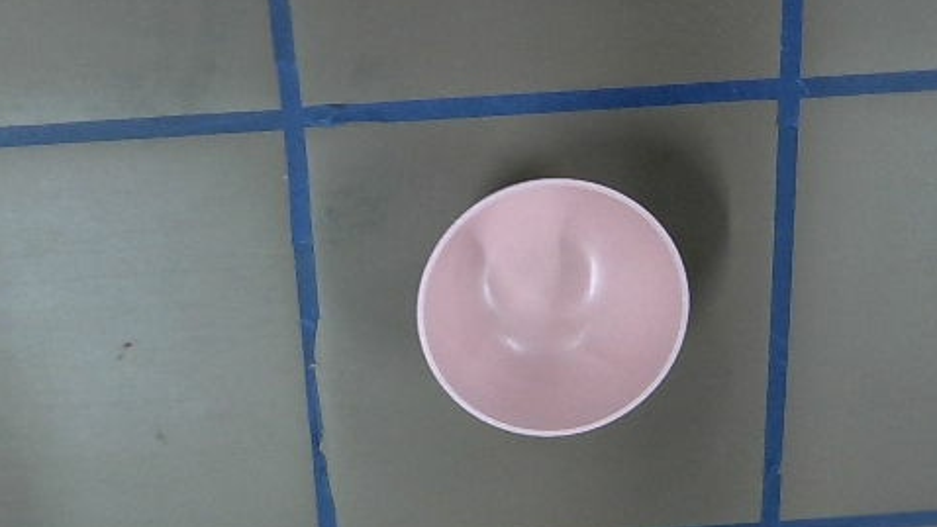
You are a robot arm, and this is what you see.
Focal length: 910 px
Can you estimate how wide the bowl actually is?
~4.7 in

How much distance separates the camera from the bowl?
~17.6 in

